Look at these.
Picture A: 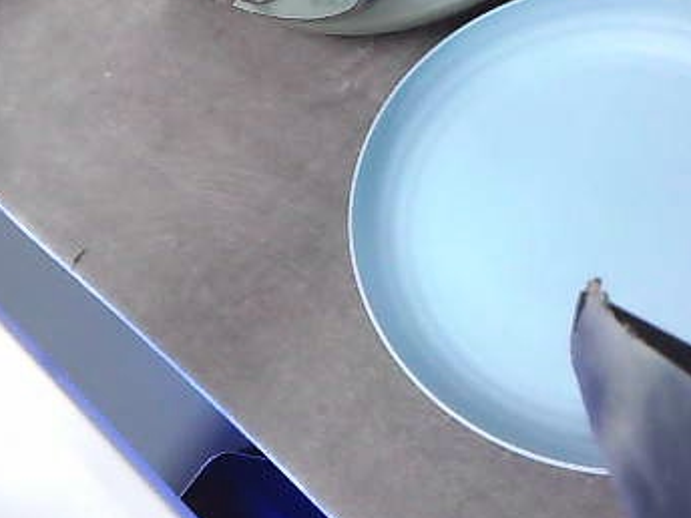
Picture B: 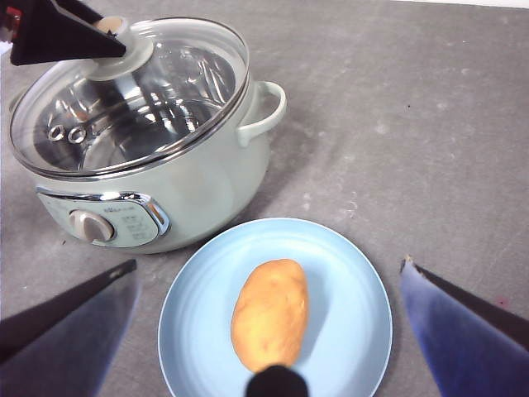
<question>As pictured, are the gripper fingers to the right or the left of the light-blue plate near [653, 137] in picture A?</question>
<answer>left</answer>
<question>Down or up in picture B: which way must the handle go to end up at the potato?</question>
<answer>down</answer>
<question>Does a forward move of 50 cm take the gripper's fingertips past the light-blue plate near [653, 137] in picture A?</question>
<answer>yes</answer>
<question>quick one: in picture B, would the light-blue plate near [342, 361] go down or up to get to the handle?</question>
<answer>up</answer>
